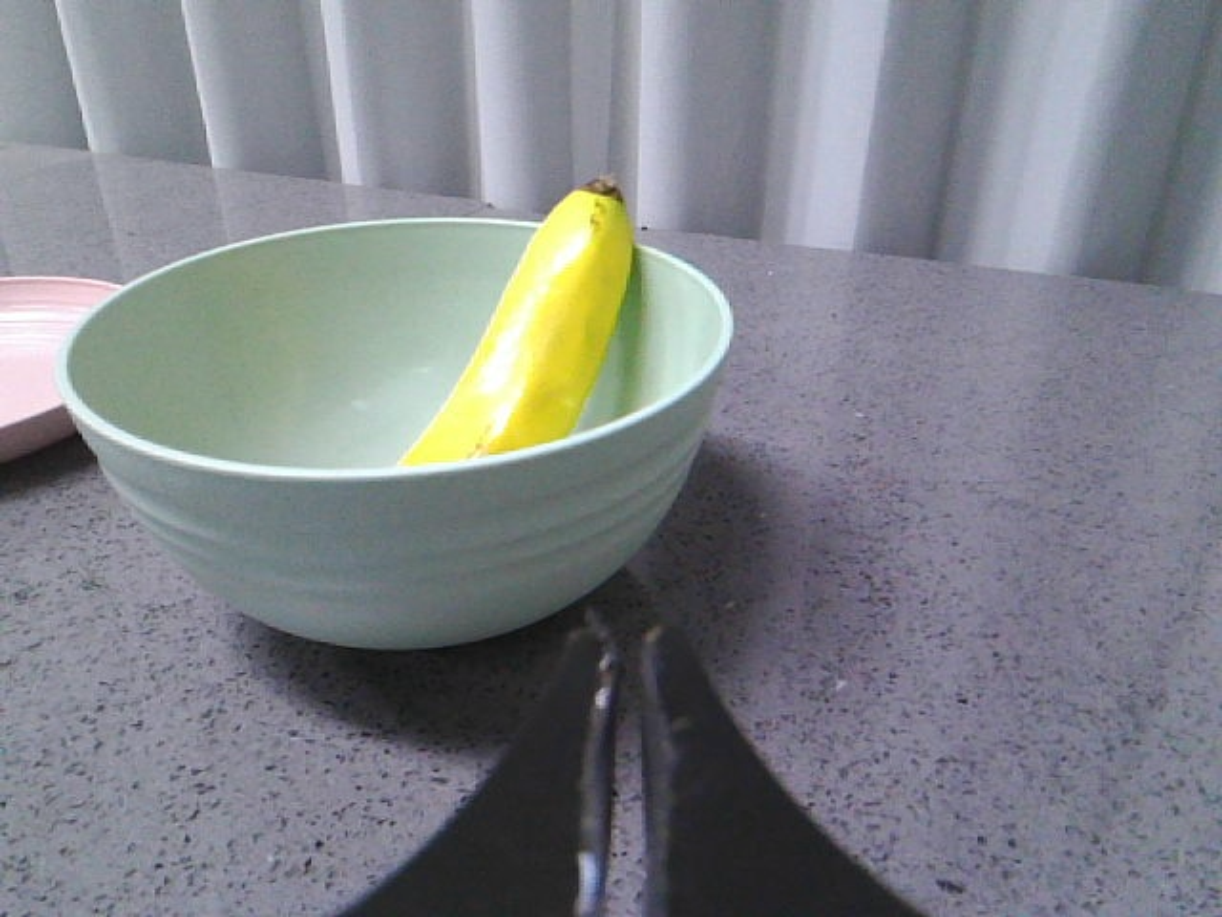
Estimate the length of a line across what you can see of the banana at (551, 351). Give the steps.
True size ≈ 4.2 cm
Edge pixels: (493, 317), (597, 378)
Size in the image = √((597 − 493)² + (378 − 317)²) = 121 px
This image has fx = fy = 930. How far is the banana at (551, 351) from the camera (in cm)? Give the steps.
Depth = focal length × true size ÷ size in the image = 930 × 4.2 ÷ 121 = 32.3 cm
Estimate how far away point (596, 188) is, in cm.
33.6
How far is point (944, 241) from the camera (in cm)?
66.4
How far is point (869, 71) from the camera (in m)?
0.599
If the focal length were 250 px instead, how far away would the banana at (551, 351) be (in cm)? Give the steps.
Depth = focal length × true size ÷ size in the image = 250 × 4.2 ÷ 121 = 8.7 cm
